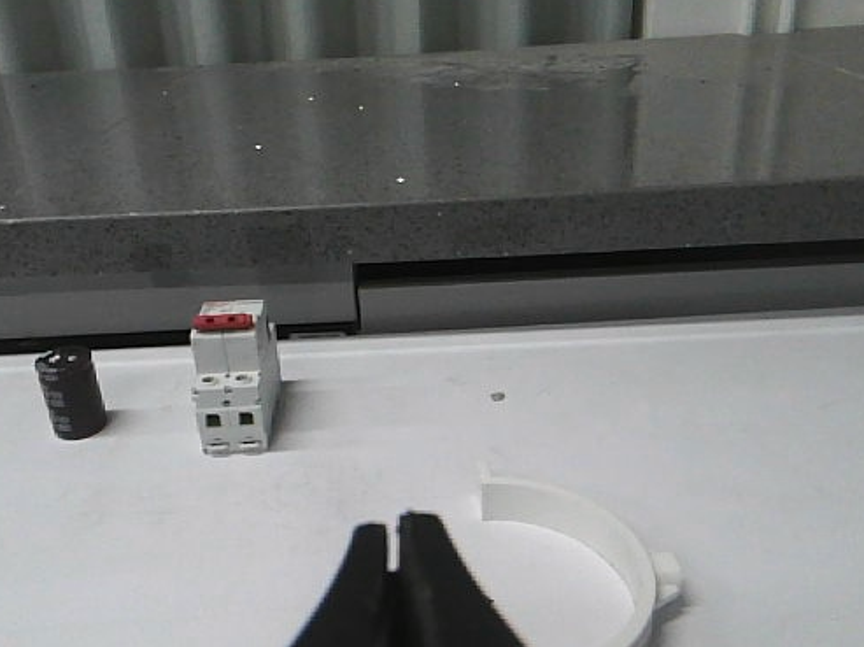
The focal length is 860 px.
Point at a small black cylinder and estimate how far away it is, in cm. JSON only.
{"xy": [67, 374], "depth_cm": 47.6}
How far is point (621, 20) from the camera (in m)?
1.012
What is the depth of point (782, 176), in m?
0.527
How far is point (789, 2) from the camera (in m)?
1.004
